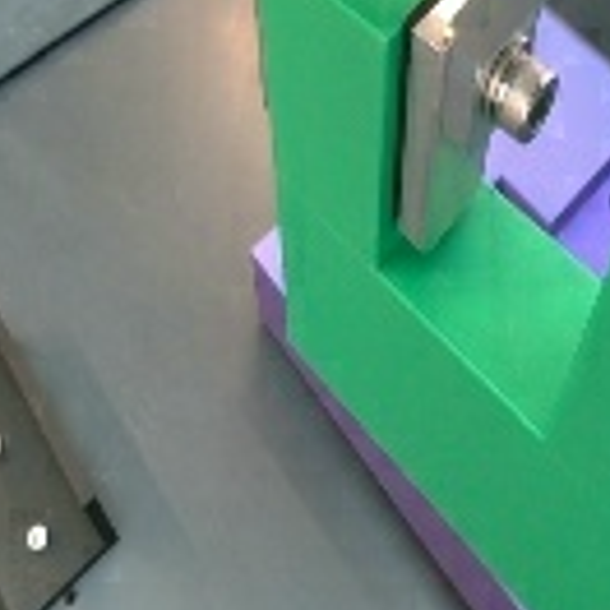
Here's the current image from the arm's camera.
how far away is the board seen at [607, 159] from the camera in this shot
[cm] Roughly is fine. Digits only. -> 41
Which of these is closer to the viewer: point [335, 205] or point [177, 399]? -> point [335, 205]
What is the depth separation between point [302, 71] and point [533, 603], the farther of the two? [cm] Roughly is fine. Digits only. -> 3
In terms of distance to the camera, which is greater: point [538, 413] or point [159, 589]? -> point [159, 589]
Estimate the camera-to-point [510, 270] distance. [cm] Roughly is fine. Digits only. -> 14
